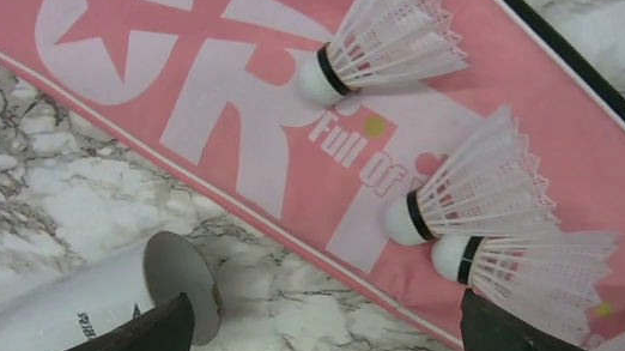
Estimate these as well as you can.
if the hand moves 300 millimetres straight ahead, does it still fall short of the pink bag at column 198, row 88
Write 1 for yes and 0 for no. 0
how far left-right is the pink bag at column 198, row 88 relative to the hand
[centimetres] 7.5 centimetres left
